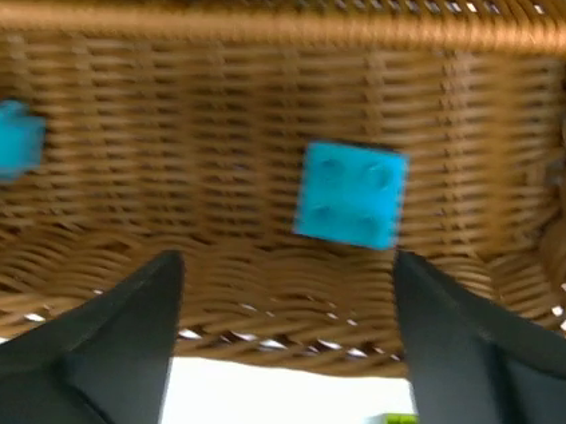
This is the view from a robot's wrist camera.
Straight-line distance, the wicker tray at 522,46 to the cyan lego at 353,186: 7.1 centimetres.
Of the cyan lego at 353,186 and the wicker tray at 522,46, the one sitting further away is the cyan lego.
The cyan lego at 353,186 is roughly 3.4 centimetres across.
